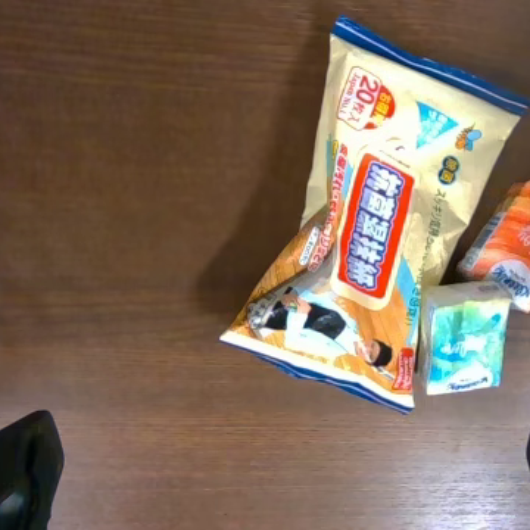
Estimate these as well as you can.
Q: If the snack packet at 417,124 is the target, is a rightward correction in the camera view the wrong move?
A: No.
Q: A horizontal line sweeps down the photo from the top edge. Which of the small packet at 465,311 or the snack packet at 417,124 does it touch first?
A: The snack packet.
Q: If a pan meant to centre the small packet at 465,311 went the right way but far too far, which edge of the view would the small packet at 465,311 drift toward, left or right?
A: Left.
